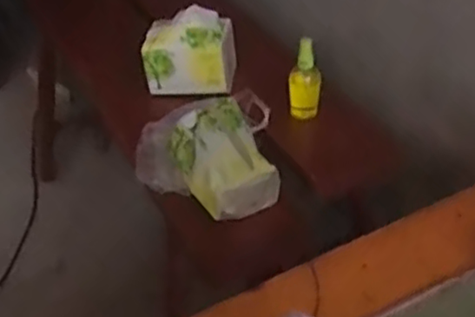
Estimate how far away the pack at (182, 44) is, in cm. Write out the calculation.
Endpoints: (140, 50), (235, 50)
Actual size ≈ 14.9 cm
Size in pixels = 235 − 140 = 95 px
Focal length ≈ 670 px
Depth = focal length × actual size / size in pixels = 670 × 14.9 / 95 = 105.1 cm
